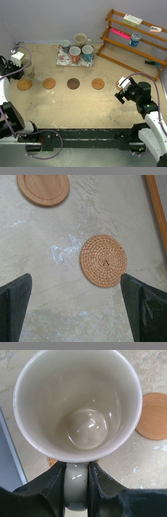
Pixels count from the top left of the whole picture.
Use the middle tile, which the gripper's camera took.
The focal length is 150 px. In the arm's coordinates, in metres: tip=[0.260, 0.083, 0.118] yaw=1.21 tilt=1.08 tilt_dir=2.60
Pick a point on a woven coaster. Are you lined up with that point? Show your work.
Woven coaster: pixel (104, 260)
Going straight down, the gripper lands at: (55, 279)
Error right in the image ≈ 0.089 m
Error up in the image ≈ 0.038 m
Image right, in the arm's axes = (cos(yaw), sin(yaw)) = (cos(1.21), sin(1.21)) = (0.353, 0.936)
Image up, in the arm's axes = (-sin(yaw), cos(yaw)) = (-0.936, 0.353)
Move = error right × image right + error up × image up = 0.089 × (0.353, 0.936) + 0.038 × (-0.936, 0.353) = (-0.004, 0.097) m
Goal = tip + move = (0.260, 0.083) + (-0.004, 0.097) = (0.256, 0.180) m
Distance to move = √((-0.004)² + 0.097²) = 0.097 m
Lined up (within 0.02 m)? 0.097 ≥ 0.02, so no
